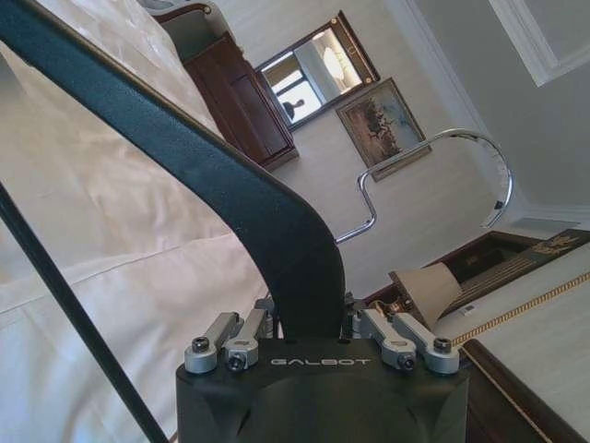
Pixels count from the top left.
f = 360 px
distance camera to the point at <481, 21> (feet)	8.6
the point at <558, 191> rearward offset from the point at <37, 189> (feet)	8.1
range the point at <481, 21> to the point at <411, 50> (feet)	2.8
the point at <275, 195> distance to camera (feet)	0.5
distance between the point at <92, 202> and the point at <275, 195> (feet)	1.3
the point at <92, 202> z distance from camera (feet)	1.5
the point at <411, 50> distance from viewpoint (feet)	11.2
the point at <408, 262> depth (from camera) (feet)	11.6
